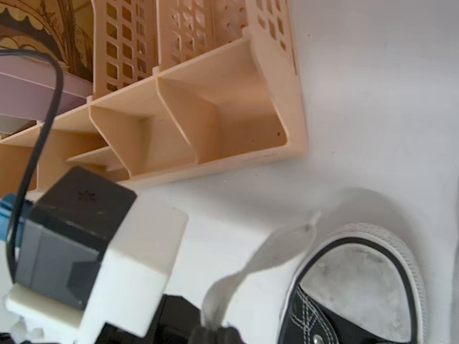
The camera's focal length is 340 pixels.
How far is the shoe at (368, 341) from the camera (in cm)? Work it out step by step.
True span ≈ 9.2 cm
Edge pixels: (279, 339), (423, 343)
Apparent span = √((423 - 279)² + (343 - 339)²) = 144 px
Distance = focal length × true span / apparent span = 340 × 9.2 / 144 = 21.7 cm
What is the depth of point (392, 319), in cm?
20.3
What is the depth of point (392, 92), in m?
0.257
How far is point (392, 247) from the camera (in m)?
0.212
